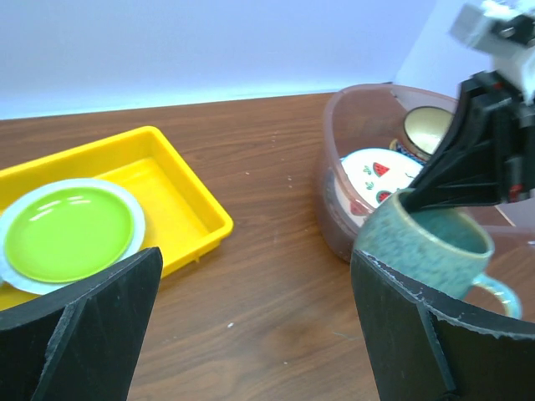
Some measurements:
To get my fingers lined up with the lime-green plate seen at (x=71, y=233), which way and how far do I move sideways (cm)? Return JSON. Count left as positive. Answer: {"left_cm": 26.4}
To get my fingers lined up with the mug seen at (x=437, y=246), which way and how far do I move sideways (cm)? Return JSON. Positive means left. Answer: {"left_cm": -13.6}
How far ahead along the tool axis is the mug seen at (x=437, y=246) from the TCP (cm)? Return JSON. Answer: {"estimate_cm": 6.0}
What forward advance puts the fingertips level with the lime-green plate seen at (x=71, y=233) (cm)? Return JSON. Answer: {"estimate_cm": 18.3}
